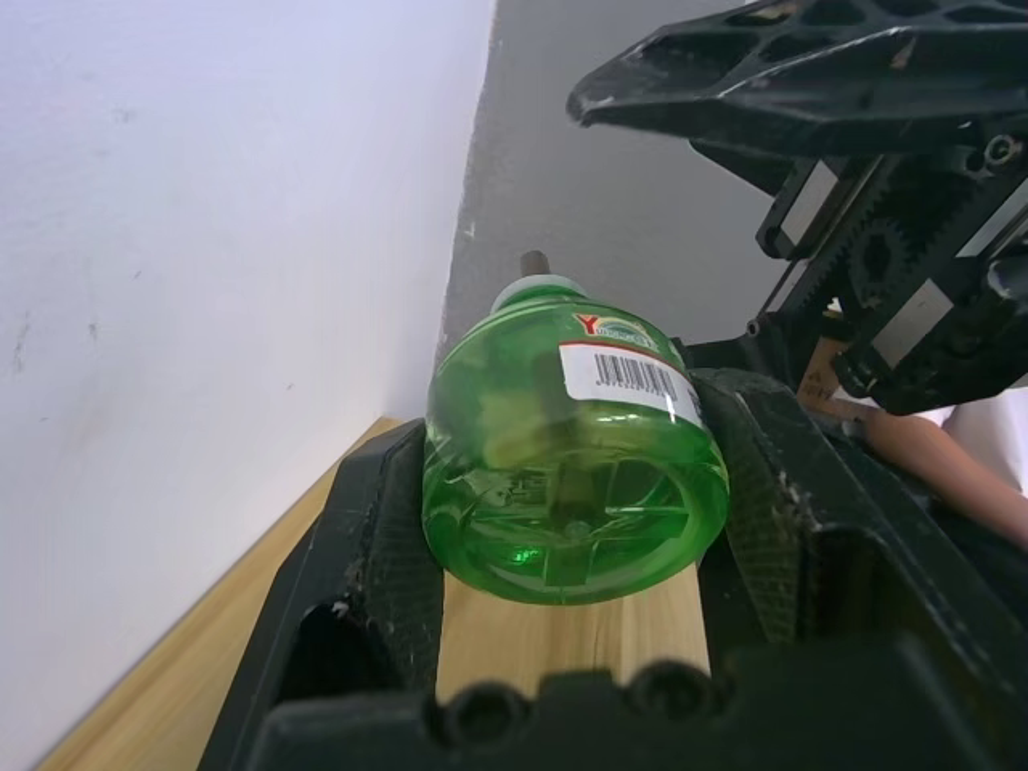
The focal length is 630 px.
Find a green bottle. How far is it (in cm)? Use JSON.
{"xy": [575, 477], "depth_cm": 8.0}
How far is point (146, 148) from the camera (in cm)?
21.3
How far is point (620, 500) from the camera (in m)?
0.083
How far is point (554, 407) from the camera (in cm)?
7.8
